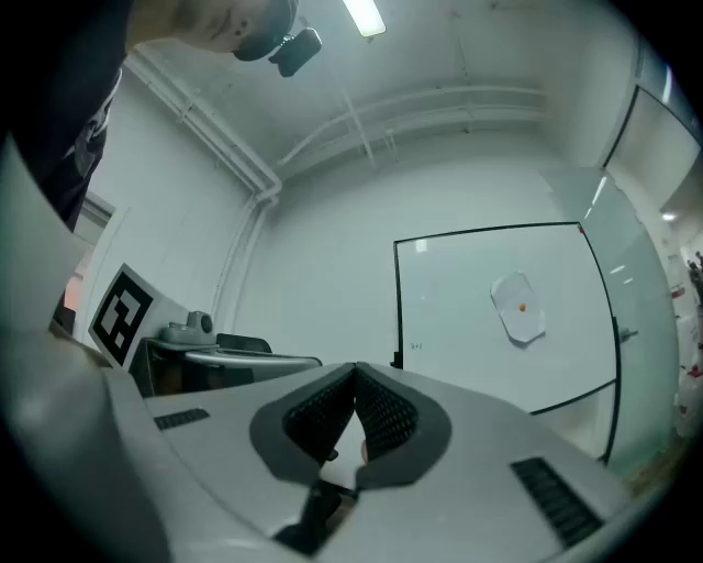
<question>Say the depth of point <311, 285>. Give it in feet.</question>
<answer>5 feet</answer>
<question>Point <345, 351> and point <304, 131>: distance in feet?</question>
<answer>9 feet</answer>
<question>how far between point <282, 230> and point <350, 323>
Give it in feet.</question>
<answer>5 feet</answer>
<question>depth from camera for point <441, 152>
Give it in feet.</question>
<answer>5 feet</answer>
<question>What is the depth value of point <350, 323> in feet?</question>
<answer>4 feet</answer>
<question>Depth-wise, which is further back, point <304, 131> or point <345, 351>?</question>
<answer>point <304, 131></answer>
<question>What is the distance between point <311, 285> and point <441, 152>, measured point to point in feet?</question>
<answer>7 feet</answer>
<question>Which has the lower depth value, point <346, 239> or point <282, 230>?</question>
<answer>point <346, 239></answer>
